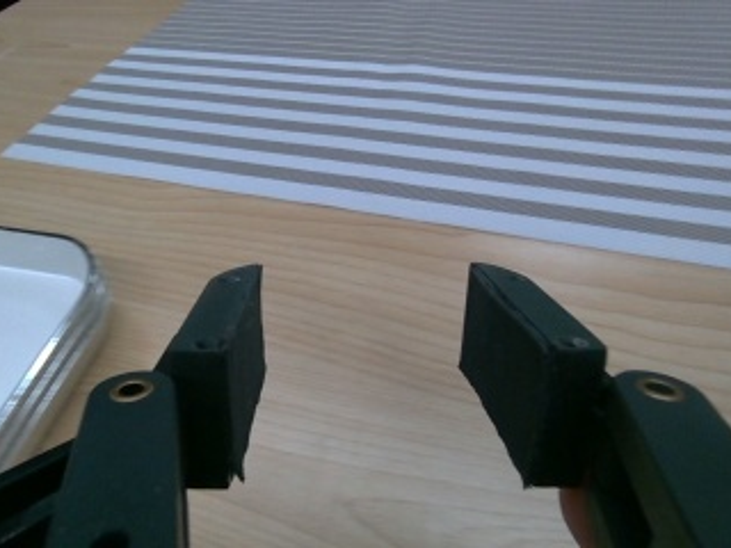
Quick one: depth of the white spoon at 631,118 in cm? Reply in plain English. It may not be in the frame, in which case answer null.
null
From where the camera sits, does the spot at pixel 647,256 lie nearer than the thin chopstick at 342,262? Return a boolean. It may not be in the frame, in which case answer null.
null
